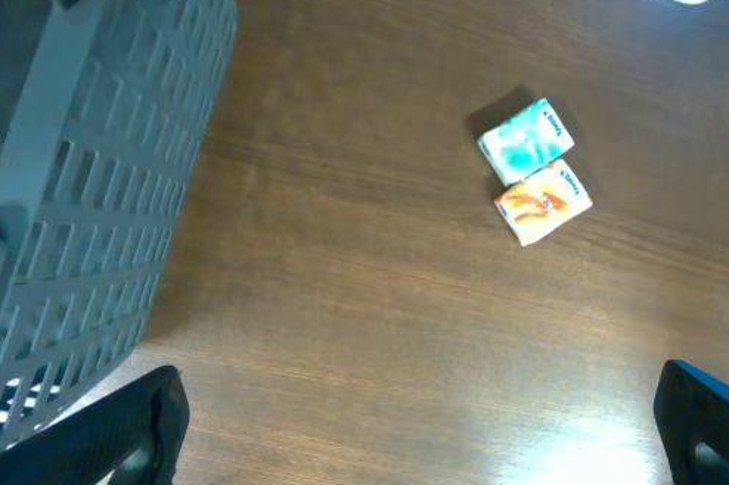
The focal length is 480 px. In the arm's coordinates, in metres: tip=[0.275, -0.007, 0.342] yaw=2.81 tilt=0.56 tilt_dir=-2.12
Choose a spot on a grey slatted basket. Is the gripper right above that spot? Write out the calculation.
Grey slatted basket: at (93, 154)
Spot straight below the gripper: (371, 288)
Gap right in the image ≈ -0.145 m
Gap up in the image ≈ 0.076 m
Image right, in the arm's axes = (cos(yaw), sin(yaw)) = (cos(2.81), sin(2.81)) = (-0.946, 0.326)
Image up, in the arm's axes = (-sin(yaw), cos(yaw)) = (-0.326, -0.946)
Move = gap right * image right + gap up * image up = -0.145 * (-0.946, 0.326) + 0.076 * (-0.326, -0.946) = (0.112, -0.119) m
New position = tip + move = (0.275, -0.007) + (0.112, -0.119) = (0.387, -0.126) m
Length of the move = sqrt(0.112^2 + (-0.119)^2) = 0.163 m
Lined up (within 0.02 m)? 0.163 >= 0.02, so no
